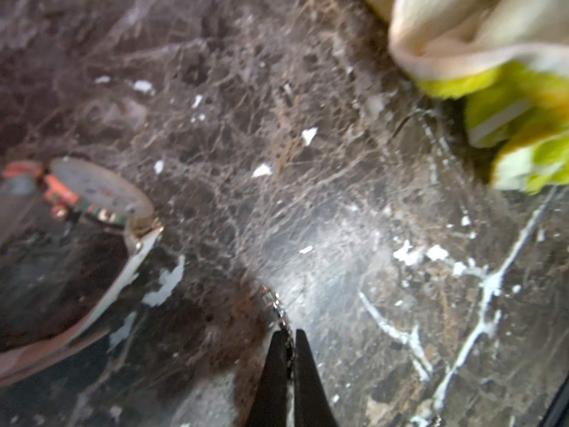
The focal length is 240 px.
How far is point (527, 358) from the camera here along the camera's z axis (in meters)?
0.166

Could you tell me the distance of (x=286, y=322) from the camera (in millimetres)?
113

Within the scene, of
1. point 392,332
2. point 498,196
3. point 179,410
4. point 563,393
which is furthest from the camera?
point 563,393

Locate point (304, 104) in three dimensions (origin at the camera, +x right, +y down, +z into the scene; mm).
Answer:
(10, -48, 111)

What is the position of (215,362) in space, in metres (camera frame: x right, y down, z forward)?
(-0.029, 0.059, 0.105)

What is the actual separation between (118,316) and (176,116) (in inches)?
2.98

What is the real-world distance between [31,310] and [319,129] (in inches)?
5.06

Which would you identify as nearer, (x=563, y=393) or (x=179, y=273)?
(x=179, y=273)

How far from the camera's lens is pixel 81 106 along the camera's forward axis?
0.286ft

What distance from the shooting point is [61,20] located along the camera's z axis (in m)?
0.084

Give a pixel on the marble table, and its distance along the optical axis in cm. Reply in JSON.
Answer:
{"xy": [324, 167], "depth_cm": 11.5}

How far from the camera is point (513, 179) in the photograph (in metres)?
0.128

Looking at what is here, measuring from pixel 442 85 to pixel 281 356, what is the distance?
0.353ft

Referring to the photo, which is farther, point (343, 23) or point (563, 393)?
point (563, 393)

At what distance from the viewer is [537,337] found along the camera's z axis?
0.554 ft

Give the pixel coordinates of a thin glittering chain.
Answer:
(280, 314)

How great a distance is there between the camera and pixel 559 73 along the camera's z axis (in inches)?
2.80

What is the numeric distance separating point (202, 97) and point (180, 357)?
0.328ft

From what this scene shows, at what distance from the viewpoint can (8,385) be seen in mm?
85
